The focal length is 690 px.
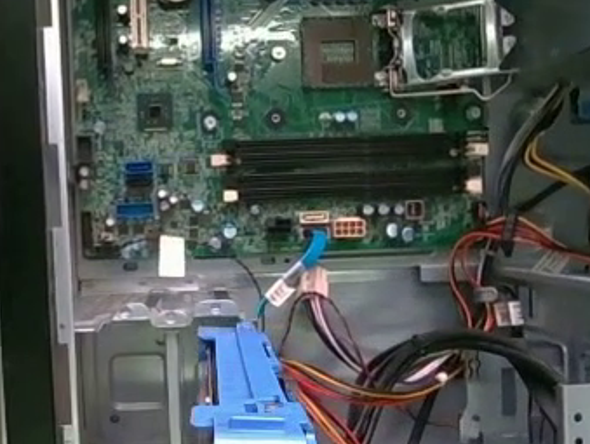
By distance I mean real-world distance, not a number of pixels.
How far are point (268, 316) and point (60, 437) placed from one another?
0.191 meters

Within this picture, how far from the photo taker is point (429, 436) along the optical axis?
0.448 m

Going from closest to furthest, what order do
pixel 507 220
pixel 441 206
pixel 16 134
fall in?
pixel 16 134, pixel 507 220, pixel 441 206

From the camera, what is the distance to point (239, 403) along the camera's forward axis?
5.97 inches

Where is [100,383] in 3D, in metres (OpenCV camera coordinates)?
(-0.124, 0.103, 0.422)

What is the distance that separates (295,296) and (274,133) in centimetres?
10.1

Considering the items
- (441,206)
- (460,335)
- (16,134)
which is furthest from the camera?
(441,206)

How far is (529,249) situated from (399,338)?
96 mm

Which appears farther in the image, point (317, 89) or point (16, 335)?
point (317, 89)

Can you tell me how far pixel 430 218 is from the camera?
43.3 cm

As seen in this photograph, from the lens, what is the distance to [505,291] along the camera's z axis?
1.323 feet

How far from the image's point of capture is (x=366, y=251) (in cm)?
43.3

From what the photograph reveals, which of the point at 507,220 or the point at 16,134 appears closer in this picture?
the point at 16,134

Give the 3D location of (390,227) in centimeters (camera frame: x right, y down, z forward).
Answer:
(5.5, 0.3, 42.2)

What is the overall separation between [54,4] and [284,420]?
0.195 meters

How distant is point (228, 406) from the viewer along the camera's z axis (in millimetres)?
150

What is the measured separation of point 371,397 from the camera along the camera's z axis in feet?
1.208

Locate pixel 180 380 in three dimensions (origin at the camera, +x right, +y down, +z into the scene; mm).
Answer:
(-69, 96, 408)

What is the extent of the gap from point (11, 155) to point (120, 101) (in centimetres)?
16.7

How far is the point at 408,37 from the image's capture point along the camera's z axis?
0.426 m

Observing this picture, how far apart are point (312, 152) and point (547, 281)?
0.147 m

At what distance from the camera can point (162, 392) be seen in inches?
16.86

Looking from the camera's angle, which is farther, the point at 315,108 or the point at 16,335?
the point at 315,108
